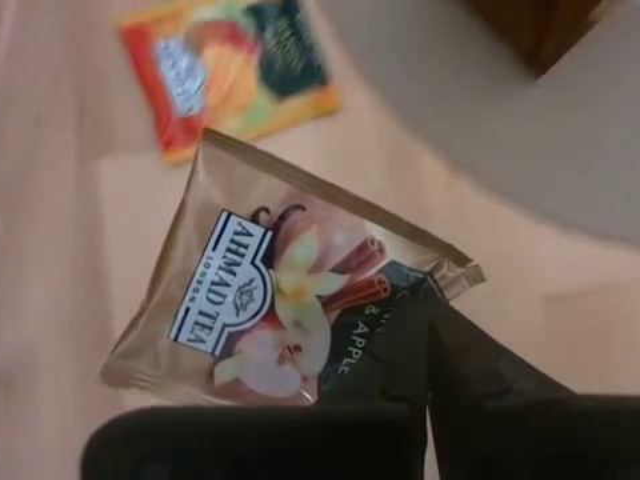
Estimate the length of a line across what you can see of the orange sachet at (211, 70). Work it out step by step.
Actual size ~ 7.2 cm
Edges: (144, 93), (311, 36)
Size in the image = sqrt((311 - 144)**2 + (93 - 36)**2) = 176 px
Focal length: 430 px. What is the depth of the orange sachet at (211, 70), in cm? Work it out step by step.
Distance = focal length * actual size / size in the image = 430 * 7.2 / 176 = 17.6 cm
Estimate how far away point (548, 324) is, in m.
0.190
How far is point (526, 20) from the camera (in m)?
0.177
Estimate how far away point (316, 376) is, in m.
0.112
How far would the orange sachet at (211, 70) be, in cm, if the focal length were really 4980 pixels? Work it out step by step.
Distance = focal length * actual size / size in the image = 4980 * 7.2 / 176 = 203.7 cm
